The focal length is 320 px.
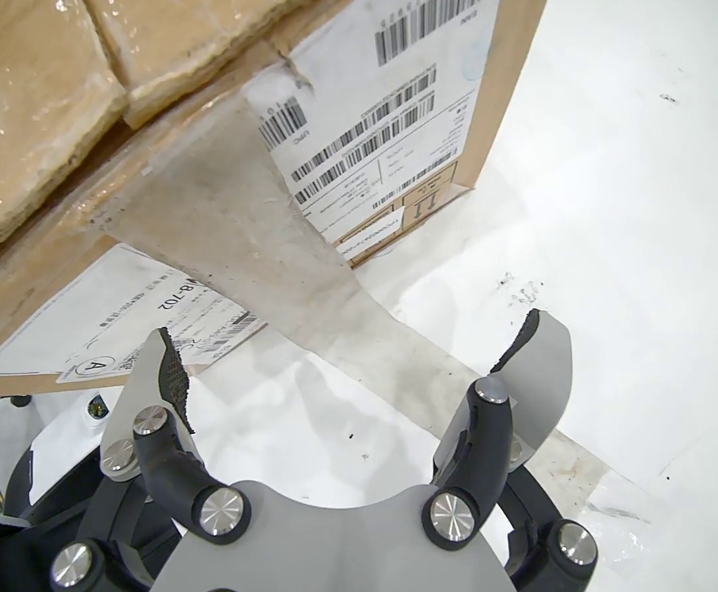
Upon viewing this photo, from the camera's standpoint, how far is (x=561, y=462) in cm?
18.0

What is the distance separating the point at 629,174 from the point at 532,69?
9.9cm

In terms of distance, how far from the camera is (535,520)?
0.245 feet

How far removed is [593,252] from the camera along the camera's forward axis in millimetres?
196

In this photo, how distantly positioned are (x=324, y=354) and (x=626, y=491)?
0.650ft

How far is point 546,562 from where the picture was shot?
0.06 m

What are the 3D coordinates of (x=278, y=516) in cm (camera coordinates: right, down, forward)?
(-1.6, 4.3, 5.8)

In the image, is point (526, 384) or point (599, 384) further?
point (599, 384)

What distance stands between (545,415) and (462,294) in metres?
0.13

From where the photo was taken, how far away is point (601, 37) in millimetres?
214

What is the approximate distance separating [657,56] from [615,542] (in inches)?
12.42

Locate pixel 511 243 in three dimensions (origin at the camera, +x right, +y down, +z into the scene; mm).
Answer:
(95, -33, 204)

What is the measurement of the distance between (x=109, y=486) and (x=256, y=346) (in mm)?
155

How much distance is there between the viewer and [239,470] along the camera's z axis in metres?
0.21

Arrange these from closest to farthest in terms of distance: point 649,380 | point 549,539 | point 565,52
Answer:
point 549,539 → point 649,380 → point 565,52

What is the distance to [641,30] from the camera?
0.686 feet

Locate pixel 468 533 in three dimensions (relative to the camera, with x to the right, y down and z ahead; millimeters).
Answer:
(19, 43, 55)

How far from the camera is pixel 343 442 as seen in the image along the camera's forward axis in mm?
203

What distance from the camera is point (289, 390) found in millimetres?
216

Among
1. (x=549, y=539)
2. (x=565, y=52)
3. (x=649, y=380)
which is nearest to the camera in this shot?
(x=549, y=539)

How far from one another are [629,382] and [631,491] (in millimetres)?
62

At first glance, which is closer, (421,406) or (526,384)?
(526,384)
